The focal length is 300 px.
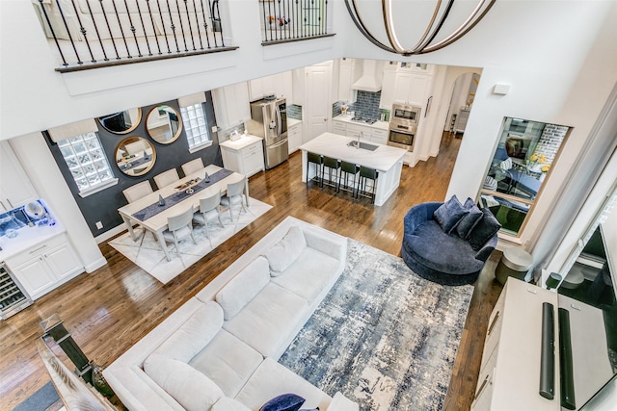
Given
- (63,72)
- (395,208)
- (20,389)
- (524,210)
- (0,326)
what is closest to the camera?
(63,72)

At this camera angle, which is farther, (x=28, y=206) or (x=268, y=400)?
(x=28, y=206)

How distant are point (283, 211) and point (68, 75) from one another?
4.31 meters

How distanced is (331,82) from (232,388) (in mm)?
7438

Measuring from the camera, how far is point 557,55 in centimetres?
374

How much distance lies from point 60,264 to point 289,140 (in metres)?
5.80

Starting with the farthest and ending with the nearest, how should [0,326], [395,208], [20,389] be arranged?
[395,208] > [0,326] > [20,389]

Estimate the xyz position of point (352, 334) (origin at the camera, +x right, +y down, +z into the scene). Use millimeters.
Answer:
(563, 1657, 3812)

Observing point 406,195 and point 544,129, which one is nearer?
point 544,129

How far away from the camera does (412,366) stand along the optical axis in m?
3.48

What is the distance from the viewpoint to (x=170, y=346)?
2936 millimetres

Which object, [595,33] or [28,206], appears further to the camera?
[28,206]

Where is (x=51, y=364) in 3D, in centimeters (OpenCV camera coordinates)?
(-155, 96, 179)

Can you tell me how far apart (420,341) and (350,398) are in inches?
45.8

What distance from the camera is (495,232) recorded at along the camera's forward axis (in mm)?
4312

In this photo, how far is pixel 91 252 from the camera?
188 inches

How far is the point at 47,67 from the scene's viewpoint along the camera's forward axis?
228 centimetres

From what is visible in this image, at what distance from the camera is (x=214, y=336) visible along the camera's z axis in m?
3.29

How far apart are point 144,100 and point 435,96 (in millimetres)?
6907

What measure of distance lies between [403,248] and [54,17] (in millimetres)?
5575

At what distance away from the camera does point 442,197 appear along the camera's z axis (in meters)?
6.66

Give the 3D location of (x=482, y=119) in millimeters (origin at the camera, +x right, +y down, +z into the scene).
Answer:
(2643, -1303, 4516)

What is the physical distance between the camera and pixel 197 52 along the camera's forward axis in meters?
3.14
